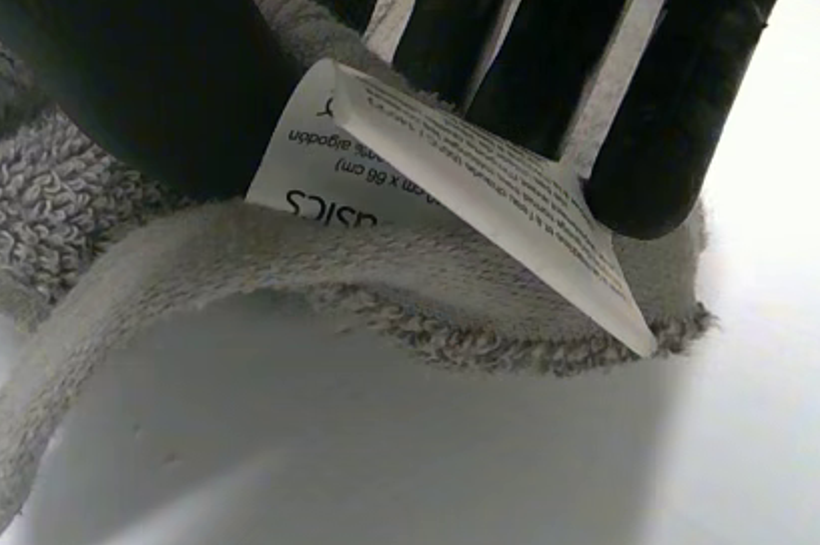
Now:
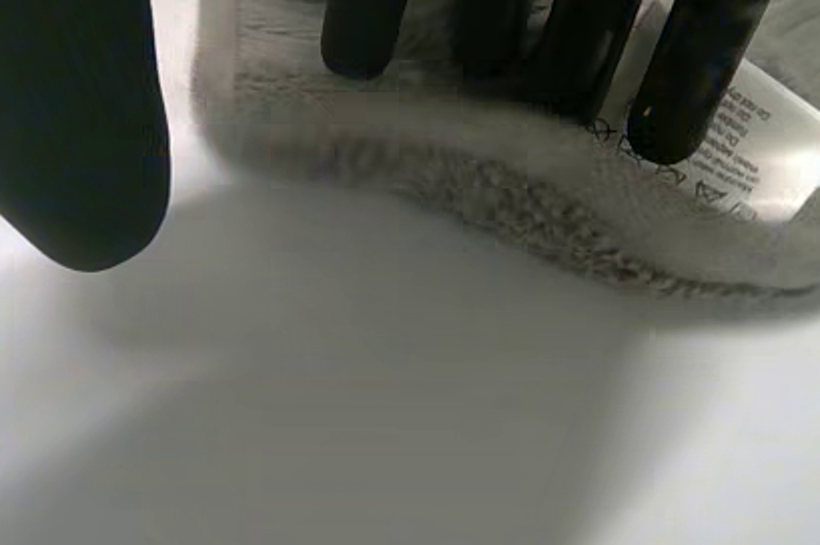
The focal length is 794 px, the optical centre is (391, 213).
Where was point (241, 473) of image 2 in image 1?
out of view
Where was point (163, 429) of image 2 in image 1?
out of view
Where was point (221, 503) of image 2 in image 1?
out of view
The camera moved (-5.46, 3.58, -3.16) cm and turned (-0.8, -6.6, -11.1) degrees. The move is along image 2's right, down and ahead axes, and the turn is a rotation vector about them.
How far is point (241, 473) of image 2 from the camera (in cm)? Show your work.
Same point in image 1: out of view, so can't triangulate
Depth by eye ≈ 23.0 cm
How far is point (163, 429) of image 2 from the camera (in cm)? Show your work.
Same point in image 1: out of view, so can't triangulate
Depth by eye ≈ 23.3 cm
